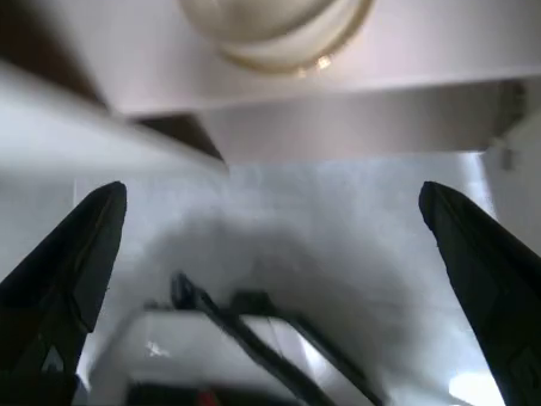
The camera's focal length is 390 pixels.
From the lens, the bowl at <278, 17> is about 0.303 m away.
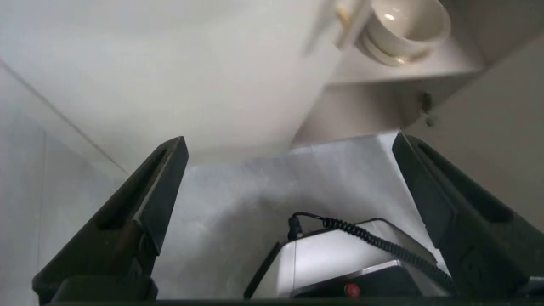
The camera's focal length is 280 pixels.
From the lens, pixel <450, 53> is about 0.507 m away.
